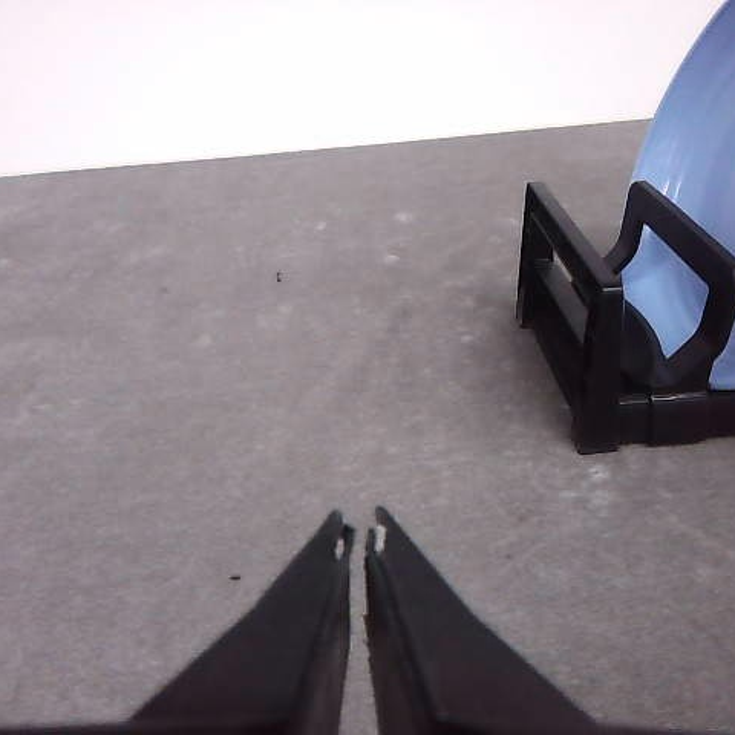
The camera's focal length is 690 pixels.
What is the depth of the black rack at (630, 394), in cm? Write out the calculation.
Real size ≈ 11.7 cm
Edge pixels: (658, 192), (681, 442)
Size in the image = √((681 - 658)² + (442 - 192)²) = 251 px
Distance from the camera = focal length × real size / size in the image = 690 × 11.7 / 251 = 32.2 cm
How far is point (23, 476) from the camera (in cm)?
31.8
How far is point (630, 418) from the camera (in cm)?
29.8
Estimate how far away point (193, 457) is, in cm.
32.0
